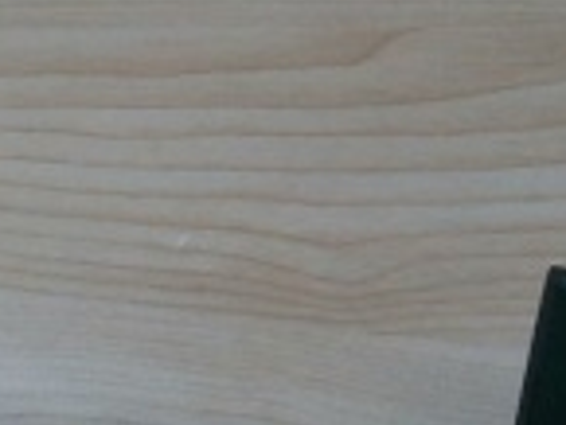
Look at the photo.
[request] Is the gap between the camera and the spot at (286, 21) smaller than 14 cm?
Options: Yes | No
[reply] No
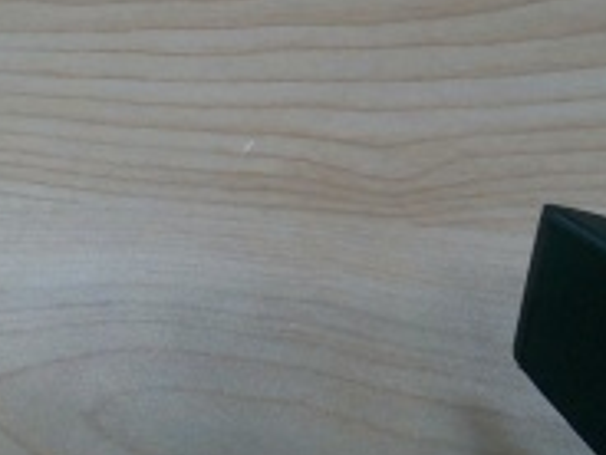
[request] Is the gap between the camera and the spot at (80, 21) smaller than 8.6 cm?
Options: No | Yes
[reply] No
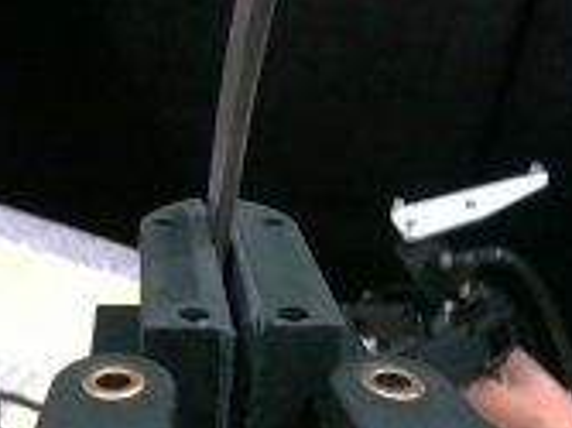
[request] Is the gap between the camera and the spot at (313, 15) smaller than 300 cm?
Options: No | Yes
[reply] Yes
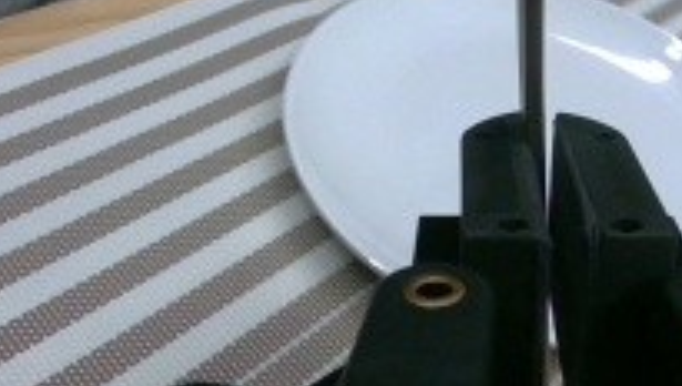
[request] Is the gap between the camera and the spot at (281, 44) smaller than 22 cm?
Options: No | Yes
[reply] No
